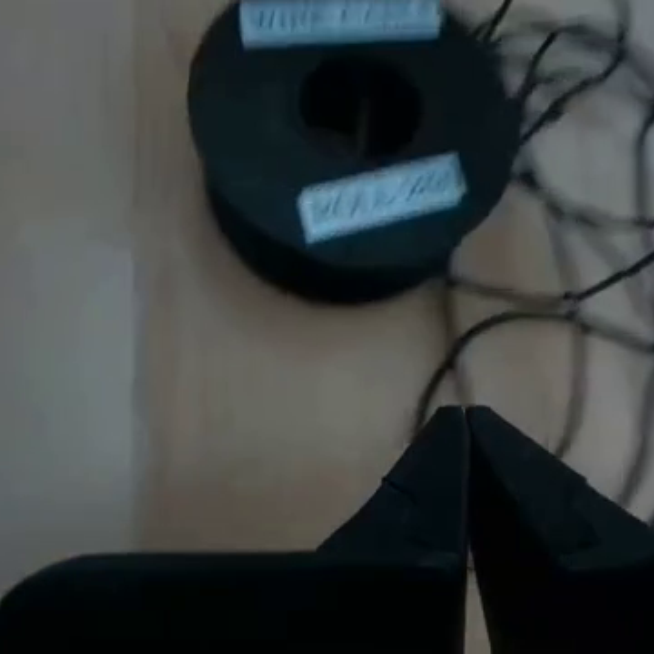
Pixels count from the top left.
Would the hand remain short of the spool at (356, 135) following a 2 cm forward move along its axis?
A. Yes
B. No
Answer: A
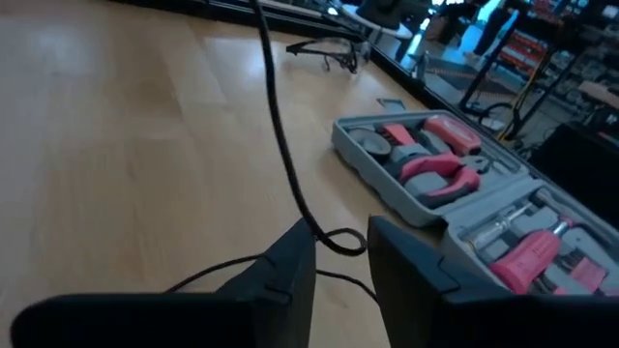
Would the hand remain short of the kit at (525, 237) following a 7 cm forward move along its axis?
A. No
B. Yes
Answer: B
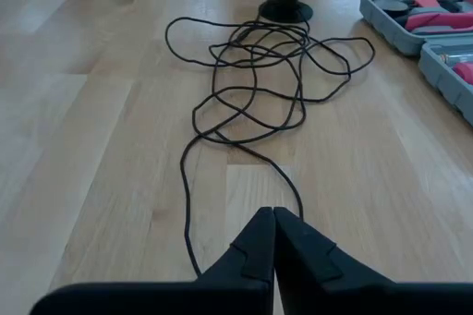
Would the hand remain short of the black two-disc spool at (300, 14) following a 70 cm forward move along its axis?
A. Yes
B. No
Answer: B
